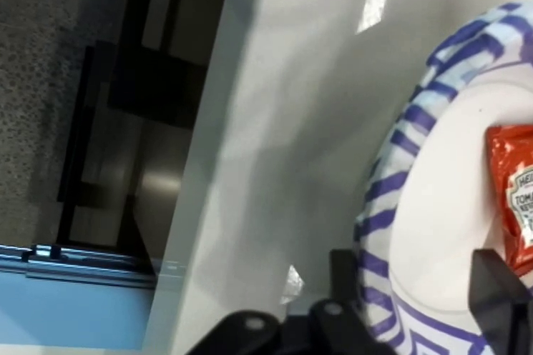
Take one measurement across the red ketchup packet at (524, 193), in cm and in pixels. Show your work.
Physical span ≈ 6.4 cm
Opposite edges: (523, 124), (526, 274)
Span in the image = √((526 − 523)² + (274 − 124)²) = 150 px
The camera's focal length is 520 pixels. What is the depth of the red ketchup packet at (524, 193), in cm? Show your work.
Distance from the camera = focal length × physical span ÷ span in the image = 520 × 6.4 ÷ 150 = 22.2 cm
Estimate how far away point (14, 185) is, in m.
0.908
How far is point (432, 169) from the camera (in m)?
0.201
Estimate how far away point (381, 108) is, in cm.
19.4
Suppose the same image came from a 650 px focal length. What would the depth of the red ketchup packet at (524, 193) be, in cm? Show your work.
Distance from the camera = focal length × physical span ÷ span in the image = 650 × 6.4 ÷ 150 = 27.7 cm
